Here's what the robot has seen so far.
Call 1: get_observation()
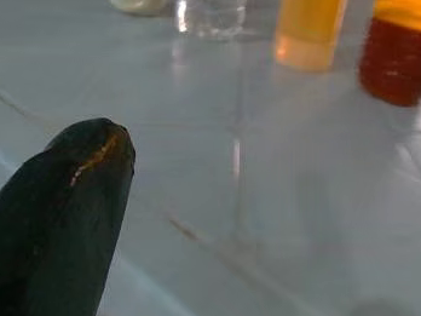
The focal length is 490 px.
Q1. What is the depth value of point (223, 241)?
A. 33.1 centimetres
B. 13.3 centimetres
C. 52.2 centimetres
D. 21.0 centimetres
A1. D. 21.0 centimetres

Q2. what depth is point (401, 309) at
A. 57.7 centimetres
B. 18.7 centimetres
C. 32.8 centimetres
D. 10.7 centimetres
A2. B. 18.7 centimetres

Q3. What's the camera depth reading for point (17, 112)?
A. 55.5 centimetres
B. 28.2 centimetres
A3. B. 28.2 centimetres

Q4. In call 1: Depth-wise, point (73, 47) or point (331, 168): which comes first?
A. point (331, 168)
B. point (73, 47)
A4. A. point (331, 168)

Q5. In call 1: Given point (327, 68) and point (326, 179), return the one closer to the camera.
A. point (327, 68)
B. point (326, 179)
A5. B. point (326, 179)

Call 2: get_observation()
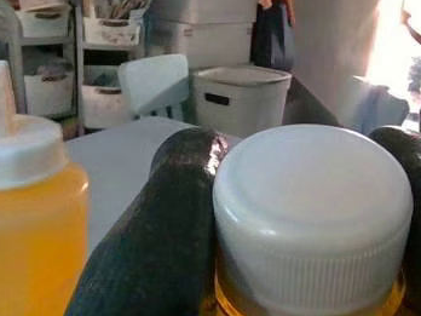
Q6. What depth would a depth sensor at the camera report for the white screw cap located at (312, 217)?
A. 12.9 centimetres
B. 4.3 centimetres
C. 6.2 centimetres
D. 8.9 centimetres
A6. C. 6.2 centimetres

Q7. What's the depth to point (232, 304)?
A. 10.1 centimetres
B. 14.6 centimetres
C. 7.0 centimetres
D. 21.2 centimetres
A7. C. 7.0 centimetres

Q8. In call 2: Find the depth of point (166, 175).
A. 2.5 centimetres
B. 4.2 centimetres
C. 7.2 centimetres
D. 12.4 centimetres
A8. C. 7.2 centimetres

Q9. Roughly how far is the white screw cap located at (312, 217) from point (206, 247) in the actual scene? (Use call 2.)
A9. 1.4 centimetres

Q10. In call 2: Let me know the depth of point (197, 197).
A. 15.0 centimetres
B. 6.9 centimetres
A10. B. 6.9 centimetres

